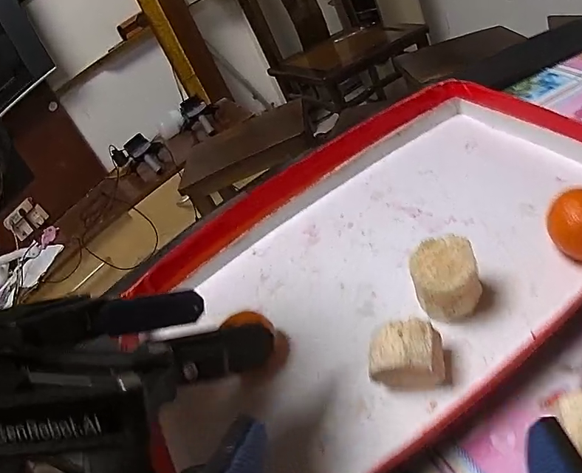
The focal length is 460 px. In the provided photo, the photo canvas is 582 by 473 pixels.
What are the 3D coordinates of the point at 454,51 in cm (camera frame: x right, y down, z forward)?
(42.6, -53.4, 114.4)

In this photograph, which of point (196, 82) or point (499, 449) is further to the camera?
point (196, 82)

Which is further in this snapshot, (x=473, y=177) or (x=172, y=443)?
(x=473, y=177)

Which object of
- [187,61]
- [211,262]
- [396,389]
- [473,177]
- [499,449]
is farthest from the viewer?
[187,61]

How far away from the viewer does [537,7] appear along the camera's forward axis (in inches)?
53.88

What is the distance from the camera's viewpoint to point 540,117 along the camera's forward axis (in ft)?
0.856

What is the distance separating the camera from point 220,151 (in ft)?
4.155

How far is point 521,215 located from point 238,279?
180 mm

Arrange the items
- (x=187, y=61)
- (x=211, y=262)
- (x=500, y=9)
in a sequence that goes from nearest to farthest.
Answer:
(x=211, y=262)
(x=500, y=9)
(x=187, y=61)

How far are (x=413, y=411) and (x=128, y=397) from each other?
0.120 metres

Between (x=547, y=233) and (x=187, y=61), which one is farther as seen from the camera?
(x=187, y=61)

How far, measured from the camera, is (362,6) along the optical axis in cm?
168.8

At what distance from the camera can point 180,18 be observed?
1739mm

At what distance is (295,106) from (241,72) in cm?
85.7

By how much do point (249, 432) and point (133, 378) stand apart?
0.040 meters

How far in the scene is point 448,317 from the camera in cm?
19.7

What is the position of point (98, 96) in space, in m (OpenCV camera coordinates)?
(-0.869, -0.628, 1.821)

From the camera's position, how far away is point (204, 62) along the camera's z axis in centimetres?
187.3

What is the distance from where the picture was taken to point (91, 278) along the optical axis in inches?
65.86

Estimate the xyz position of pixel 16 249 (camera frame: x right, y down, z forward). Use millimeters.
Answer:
(-1292, 7, 1842)

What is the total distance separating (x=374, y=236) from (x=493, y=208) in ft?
0.239

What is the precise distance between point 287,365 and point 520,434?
0.393 ft

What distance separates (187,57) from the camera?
1.828m
